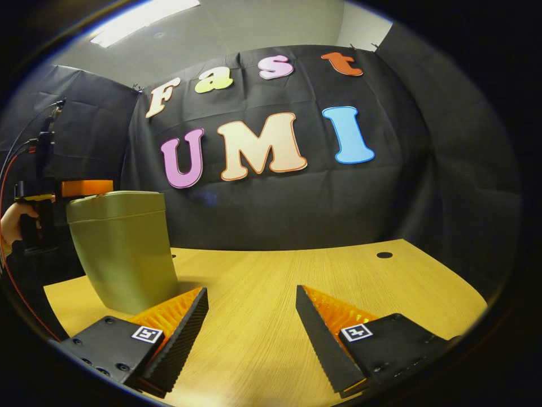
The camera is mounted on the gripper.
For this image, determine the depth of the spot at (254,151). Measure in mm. 765
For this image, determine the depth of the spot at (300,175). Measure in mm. 729
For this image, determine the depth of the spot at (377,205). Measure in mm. 660
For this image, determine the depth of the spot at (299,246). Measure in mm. 747
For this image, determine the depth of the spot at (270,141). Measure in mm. 750
